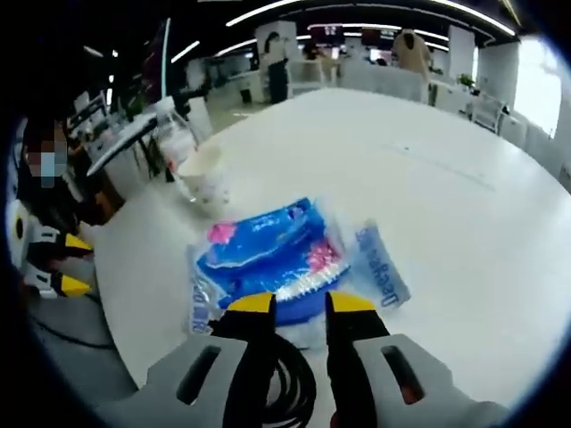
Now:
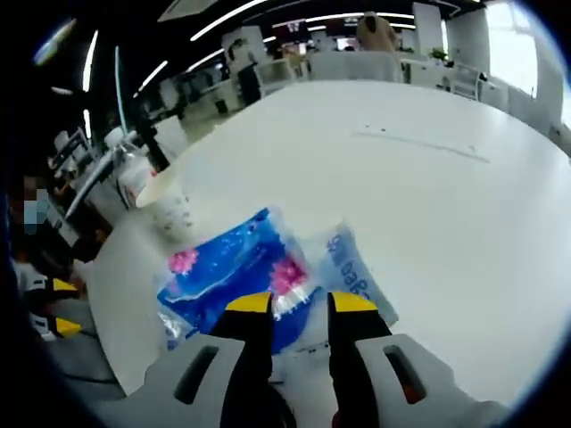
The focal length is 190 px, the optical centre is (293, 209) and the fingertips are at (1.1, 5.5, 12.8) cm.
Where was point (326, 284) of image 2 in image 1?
[353, 266]
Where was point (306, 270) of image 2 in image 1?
[339, 252]
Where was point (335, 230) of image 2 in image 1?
[364, 224]
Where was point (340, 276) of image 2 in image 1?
[365, 260]
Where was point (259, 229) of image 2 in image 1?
[307, 213]
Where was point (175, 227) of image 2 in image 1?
[214, 202]
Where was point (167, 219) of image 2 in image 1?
[207, 193]
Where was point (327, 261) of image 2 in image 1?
[356, 248]
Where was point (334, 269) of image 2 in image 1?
[360, 254]
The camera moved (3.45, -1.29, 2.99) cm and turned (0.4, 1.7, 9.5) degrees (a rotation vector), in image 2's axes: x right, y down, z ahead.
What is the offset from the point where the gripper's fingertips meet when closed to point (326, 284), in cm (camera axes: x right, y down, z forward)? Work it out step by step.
Same point in image 1: (353, 266)
Lens distortion: too large to triangulate
Estimated depth ≈ 13.7 cm
Right of the camera ≈ 2.5 cm
Down from the camera ≈ 5.8 cm
Offset = (right, down, depth) - fingertips = (2.5, 5.8, 13.7) - (1.1, 5.5, 12.8) = (1.4, 0.3, 0.9) cm
Is that point where the fingertips would close? maybe
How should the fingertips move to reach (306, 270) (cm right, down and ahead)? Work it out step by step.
Same point in image 1: (339, 252)
Lens distortion: small
Without the rotation = (339, 252) rotated by (-0.4, -1.7, -9.5) degrees = (340, 245)
Parallax in x = 340 - 306 = 34 px
Pixels from centre = 340 - 293 = 47 px
Depth = (focal length × move right - pixels from centre × move ahead) / parallax = (190 × 3.45 - 47 × 2.99) / 34 = (655.5 - 140.53) / 34 = 514.97 / 34 = 15.1 cm
Right of the camera ≈ 1.1 cm
Down from the camera ≈ 5.1 cm
Offset = (right, down, depth) - fingertips = (1.1, 5.1, 15.1) - (1.1, 5.5, 12.8) = (0.0, -0.4, 2.3) cm
Is that point where the fingertips would close? no
